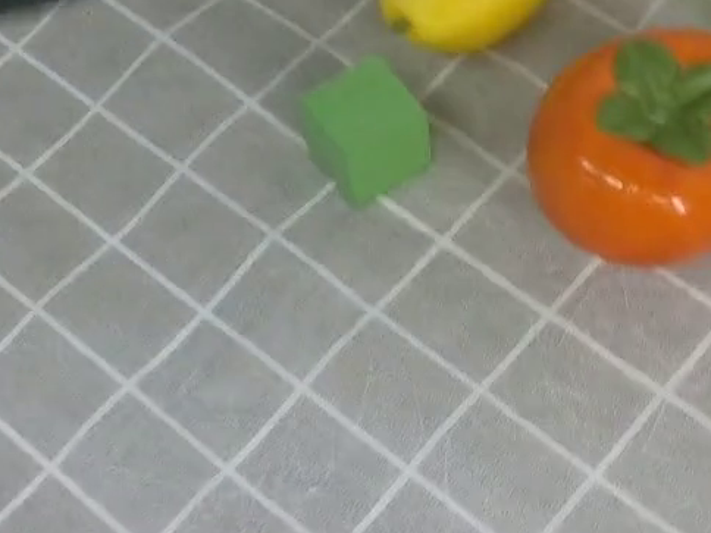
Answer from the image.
From the viewpoint of this photo, point (350, 419) is 18.1 inches away.
Comparing how far point (651, 3) and point (282, 391) are from the camera, the farther is point (651, 3).
The depth at point (497, 408) is 18.0 inches.
Measured in 3D, the distance from point (141, 460) to point (350, 419) is 2.9 inches.
As far as I can tell, point (501, 328) is 18.6 inches from the camera.
A string stretched from point (692, 225) to point (282, 391) would measure 5.9 inches.
Seen from the camera, point (692, 225) lies at a depth of 17.4 inches.
The camera sees point (141, 460) at a depth of 17.9 inches.
